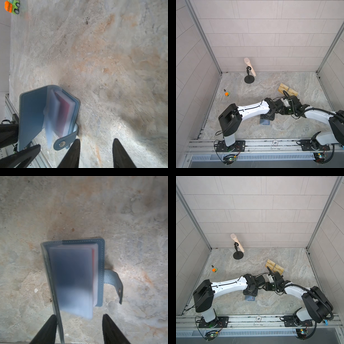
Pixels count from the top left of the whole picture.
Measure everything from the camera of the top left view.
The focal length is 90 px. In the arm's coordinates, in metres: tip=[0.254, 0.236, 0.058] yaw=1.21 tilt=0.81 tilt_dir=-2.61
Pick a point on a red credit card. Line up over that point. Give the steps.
Red credit card: at (65, 114)
Going straight down, the gripper lands at: (114, 129)
Gap right in the image ~ -0.094 m
Gap up in the image ~ 0.008 m
Image right, in the arm's axes = (cos(yaw), sin(yaw)) = (cos(1.21), sin(1.21)) = (0.353, 0.936)
Image up, in the arm's axes = (-sin(yaw), cos(yaw)) = (-0.936, 0.353)
Move = gap right * image right + gap up * image up = -0.094 * (0.353, 0.936) + 0.008 * (-0.936, 0.353) = (-0.041, -0.085) m
New position = tip + move = (0.254, 0.236) + (-0.041, -0.085) = (0.213, 0.151) m
Length of the move = sqrt((-0.041)**2 + (-0.085)**2) = 0.094 m
Lined up before moving (within 0.02 m)? 0.094 >= 0.02, so no
